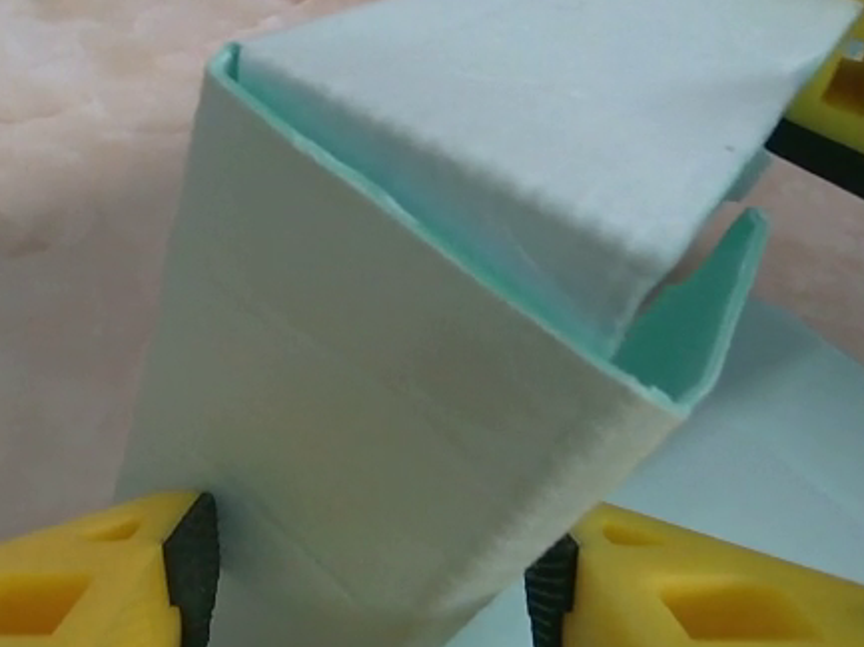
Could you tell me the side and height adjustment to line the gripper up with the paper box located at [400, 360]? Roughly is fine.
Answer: right: 2 mm and up: 35 mm
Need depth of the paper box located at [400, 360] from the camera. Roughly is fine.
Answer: roughly 65 mm
